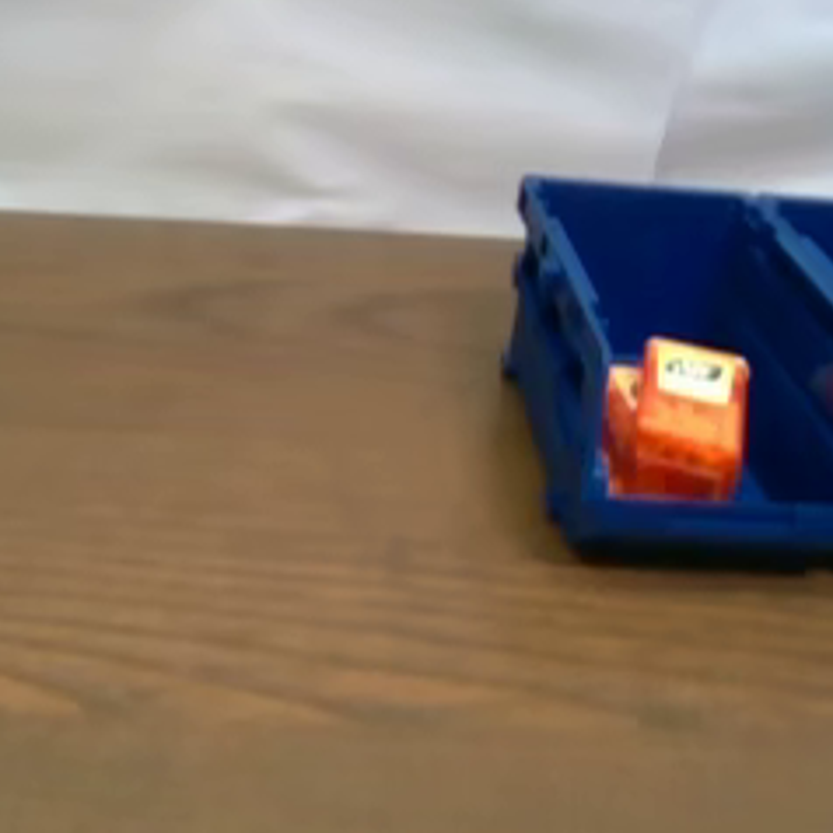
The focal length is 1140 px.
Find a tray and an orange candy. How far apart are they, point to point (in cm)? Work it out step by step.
Tray: pixel (582, 456), depth ≈ 38.5 cm
Orange candy: pixel (687, 418), depth ≈ 39.1 cm
Difference in the image plane ≈ 4.0 cm
Depth difference = 39.1 - 38.5 = 0.6 cm
Straight-line distance = √(difference in the image plane² + depth difference²) = √(4.0² + 0.6²) = 4.0 cm
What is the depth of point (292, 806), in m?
0.303
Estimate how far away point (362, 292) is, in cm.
56.7
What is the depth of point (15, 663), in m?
0.341
